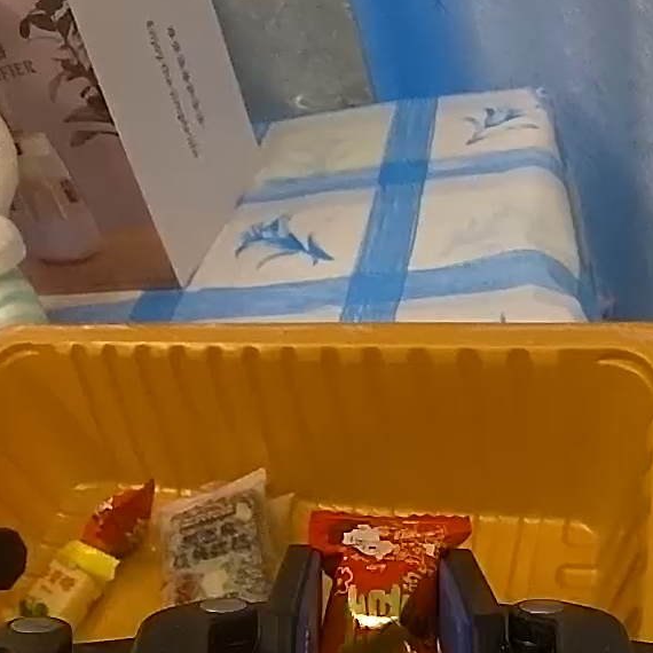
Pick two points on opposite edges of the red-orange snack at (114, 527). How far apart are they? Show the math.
Physical span ≈ 2.8 cm
Edge pixels: (103, 551), (136, 486)
Span in pixels = √((136 − 103)² + (551 − 486)²) = 73 px
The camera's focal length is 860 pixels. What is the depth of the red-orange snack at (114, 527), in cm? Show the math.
Distance = focal length × physical span ÷ span in pixels = 860 × 2.8 ÷ 73 = 33.0 cm
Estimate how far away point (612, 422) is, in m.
0.257
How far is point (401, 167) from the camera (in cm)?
50.1
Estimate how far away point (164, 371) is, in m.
0.308
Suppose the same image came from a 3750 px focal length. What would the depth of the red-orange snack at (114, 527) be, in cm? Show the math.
Distance = focal length × physical span ÷ span in pixels = 3750 × 2.8 ÷ 73 = 143.8 cm
